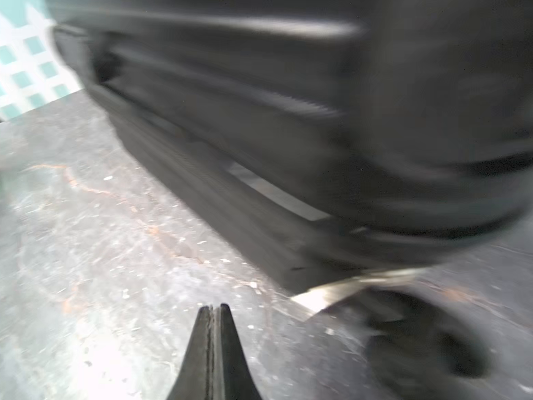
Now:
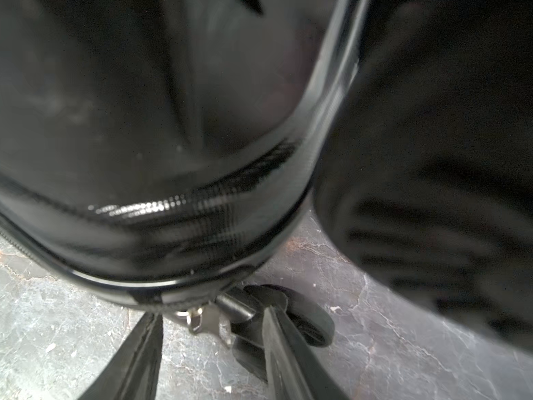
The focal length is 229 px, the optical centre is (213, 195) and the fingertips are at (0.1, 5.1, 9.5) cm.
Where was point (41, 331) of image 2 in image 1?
[190, 304]
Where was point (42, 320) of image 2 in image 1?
[191, 295]
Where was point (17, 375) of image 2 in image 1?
[174, 337]
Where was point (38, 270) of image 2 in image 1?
[186, 249]
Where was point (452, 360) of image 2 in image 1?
out of view
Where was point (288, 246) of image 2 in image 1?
[452, 295]
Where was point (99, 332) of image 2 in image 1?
[241, 322]
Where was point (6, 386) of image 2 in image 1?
[166, 343]
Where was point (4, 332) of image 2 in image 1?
[162, 295]
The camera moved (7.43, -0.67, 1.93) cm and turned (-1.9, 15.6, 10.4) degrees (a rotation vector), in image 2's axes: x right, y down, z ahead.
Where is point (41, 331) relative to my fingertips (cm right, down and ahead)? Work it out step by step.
Same point in image 1: (190, 304)
Lens distortion: small
Corrected for the turn = (190, 304) rotated by (1.9, -15.6, -10.4) degrees = (146, 309)
Disparity in x = 146 - 41 = 105 px
Pixels from centre = 146 - 213 = -67 px
Depth = (focal length * move right - pixels from centre * move ahead) / disparity = (229 * 7.43 - (-67) * 1.93) / 105 = (1701.47 - (-129.31)) / 105 = 1830.78 / 105 = 17.4 cm
Right of the camera ≈ -13.1 cm
Down from the camera ≈ 9.6 cm
Offset = (right, down, depth) - fingertips = (-13.1, 9.6, 17.4) - (0.1, 5.1, 9.5) = (-13.2, 4.5, 7.9) cm
Would closing now pinch that exact spot? no
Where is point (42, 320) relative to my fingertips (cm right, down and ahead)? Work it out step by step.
Same point in image 1: (191, 295)
Lens distortion: small
Corrected for the turn = (191, 295) rotated by (1.9, -15.6, -10.4) degrees = (145, 299)
Disparity in x = 145 - 42 = 103 px
Pixels from centre = 145 - 213 = -68 px
Depth = (focal length * move right - pixels from centre * move ahead) / disparity = (229 * 7.43 - (-68) * 1.93) / 103 = (1701.47 - (-131.24)) / 103 = 1832.71 / 103 = 17.8 cm
Right of the camera ≈ -13.3 cm
Down from the camera ≈ 9.1 cm
Offset = (right, down, depth) - fingertips = (-13.3, 9.1, 17.8) - (0.1, 5.1, 9.5) = (-13.4, 4.0, 8.3) cm
Would closing now pinch that exact spot? no
